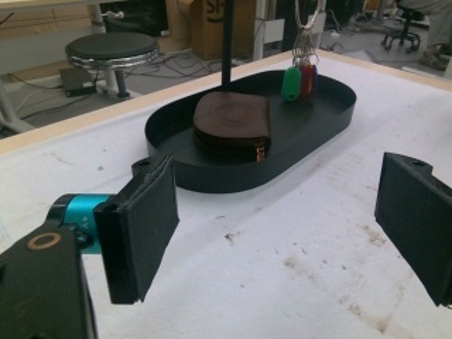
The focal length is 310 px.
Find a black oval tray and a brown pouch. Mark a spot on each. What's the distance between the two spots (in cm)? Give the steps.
Black oval tray: pixel (308, 119), depth ≈ 40.7 cm
Brown pouch: pixel (232, 120), depth ≈ 33.6 cm
Gap in the image plane ≈ 9.8 cm
Depth gap = 40.7 − 33.6 = 7.1 cm
Straight-line distance = √(gap in the image plane² + depth gap²) = √(9.8² + 7.1²) = 12.1 cm
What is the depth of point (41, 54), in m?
1.528
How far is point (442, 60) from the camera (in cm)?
270.1
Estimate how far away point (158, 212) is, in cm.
8.7
